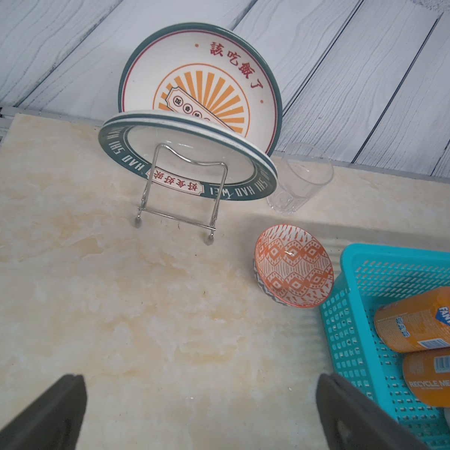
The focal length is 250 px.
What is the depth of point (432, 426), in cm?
33.6
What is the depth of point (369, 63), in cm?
40.6
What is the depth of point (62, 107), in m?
0.449
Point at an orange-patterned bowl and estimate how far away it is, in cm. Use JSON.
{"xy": [291, 264], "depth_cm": 38.7}
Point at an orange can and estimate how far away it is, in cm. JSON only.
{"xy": [444, 317], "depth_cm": 29.3}
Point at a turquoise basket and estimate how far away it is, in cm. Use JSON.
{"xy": [384, 274], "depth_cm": 34.9}
